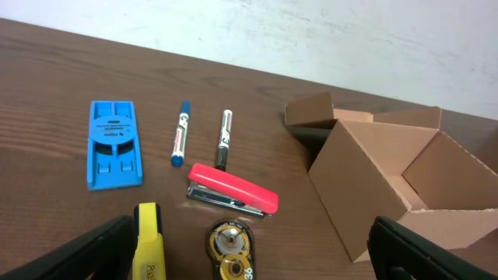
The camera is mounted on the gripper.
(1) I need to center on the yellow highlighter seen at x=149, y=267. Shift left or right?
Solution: left
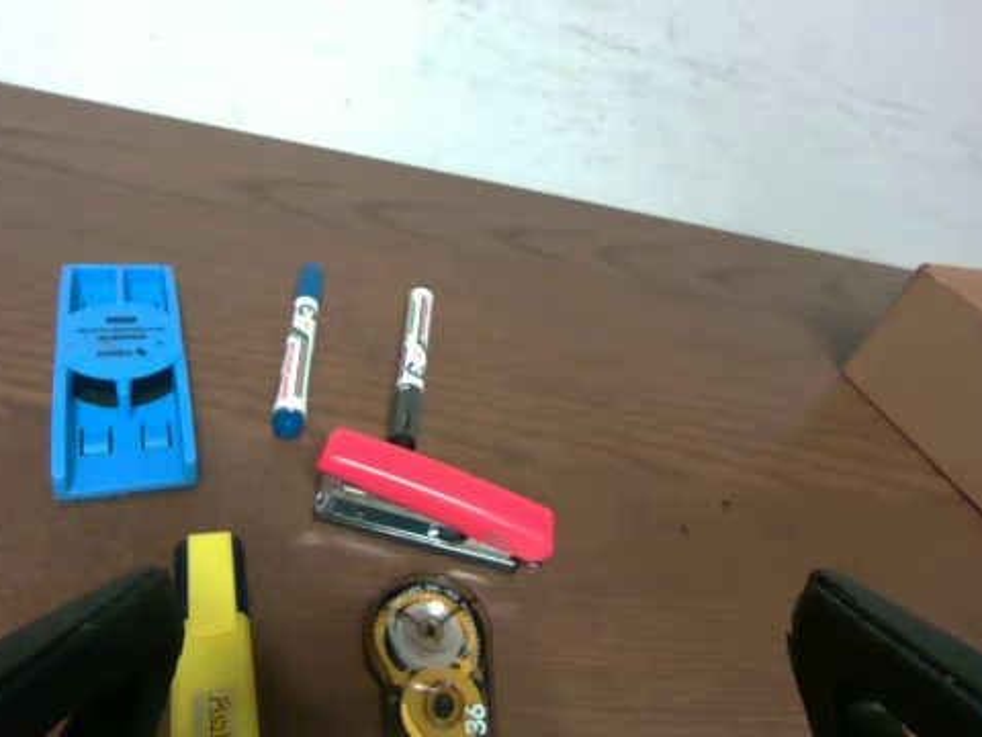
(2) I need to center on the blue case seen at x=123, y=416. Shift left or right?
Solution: left
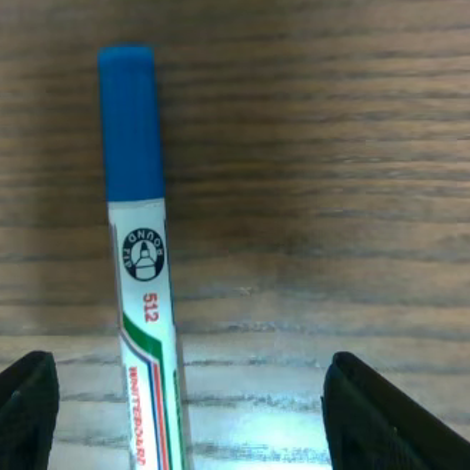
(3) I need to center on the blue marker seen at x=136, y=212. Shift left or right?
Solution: left
